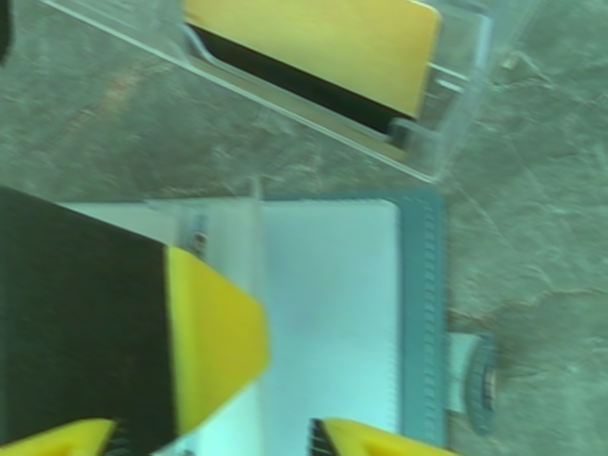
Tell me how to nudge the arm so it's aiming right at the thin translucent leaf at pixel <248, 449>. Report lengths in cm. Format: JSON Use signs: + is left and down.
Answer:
{"left_cm": -0.9, "down_cm": 5.6}
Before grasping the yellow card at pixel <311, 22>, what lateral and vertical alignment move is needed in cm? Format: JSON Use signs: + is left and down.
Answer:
{"left_cm": -2.7, "down_cm": -4.7}
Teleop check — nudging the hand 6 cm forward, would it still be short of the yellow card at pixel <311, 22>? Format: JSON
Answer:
{"value": true}
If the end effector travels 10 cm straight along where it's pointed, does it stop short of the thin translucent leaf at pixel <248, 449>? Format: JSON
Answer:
{"value": false}
